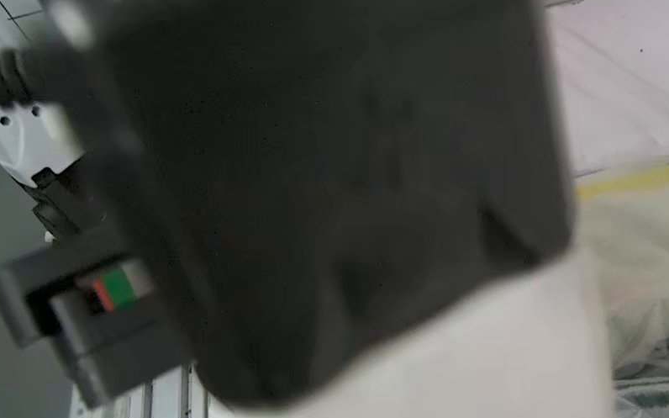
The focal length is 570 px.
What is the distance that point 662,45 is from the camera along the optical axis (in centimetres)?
61.8

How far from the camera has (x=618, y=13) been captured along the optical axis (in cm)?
67.0

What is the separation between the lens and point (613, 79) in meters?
0.600

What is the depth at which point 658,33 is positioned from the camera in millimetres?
634
